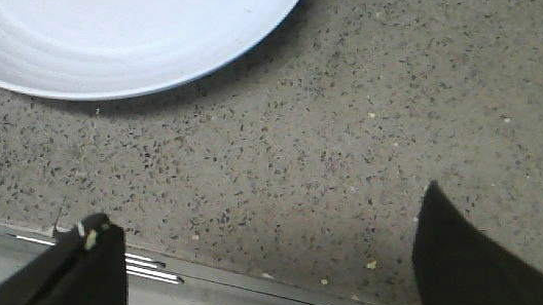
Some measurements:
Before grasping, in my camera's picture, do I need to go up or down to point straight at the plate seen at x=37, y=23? up
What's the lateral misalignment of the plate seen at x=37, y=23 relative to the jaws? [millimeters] left 118 mm
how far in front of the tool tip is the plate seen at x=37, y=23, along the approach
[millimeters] 165 mm
